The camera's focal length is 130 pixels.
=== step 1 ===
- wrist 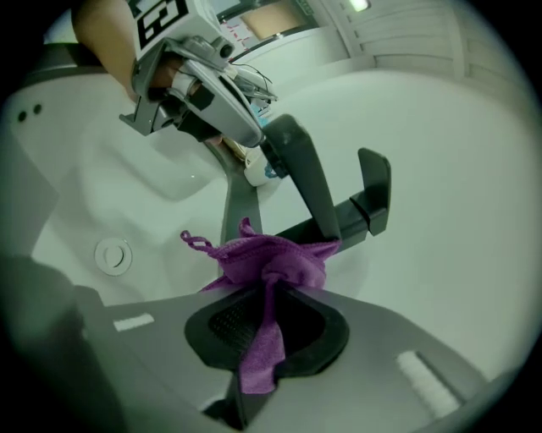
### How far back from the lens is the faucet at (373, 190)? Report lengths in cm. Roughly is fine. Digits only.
11

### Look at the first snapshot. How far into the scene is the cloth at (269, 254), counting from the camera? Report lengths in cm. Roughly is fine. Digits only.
11

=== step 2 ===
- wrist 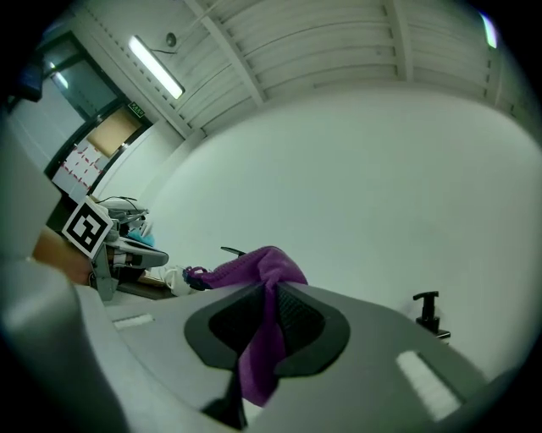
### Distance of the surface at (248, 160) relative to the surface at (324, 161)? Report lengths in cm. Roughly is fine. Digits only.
42

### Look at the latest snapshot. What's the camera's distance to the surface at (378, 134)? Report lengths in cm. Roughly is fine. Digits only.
36

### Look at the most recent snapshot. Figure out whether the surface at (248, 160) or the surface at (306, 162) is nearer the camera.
surface at (306, 162)

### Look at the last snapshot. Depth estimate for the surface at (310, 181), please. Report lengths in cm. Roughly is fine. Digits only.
39

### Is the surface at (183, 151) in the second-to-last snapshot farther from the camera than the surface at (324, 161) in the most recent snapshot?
no

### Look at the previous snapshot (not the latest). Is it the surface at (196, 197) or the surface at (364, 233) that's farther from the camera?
surface at (196, 197)

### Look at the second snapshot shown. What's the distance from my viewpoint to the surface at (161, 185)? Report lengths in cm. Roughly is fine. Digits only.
148

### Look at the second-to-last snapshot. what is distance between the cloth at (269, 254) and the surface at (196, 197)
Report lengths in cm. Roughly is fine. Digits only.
22

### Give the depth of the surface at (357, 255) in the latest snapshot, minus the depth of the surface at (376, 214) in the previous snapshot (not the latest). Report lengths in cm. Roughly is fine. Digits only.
13

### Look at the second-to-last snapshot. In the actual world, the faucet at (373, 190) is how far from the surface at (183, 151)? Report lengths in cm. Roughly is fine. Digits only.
36

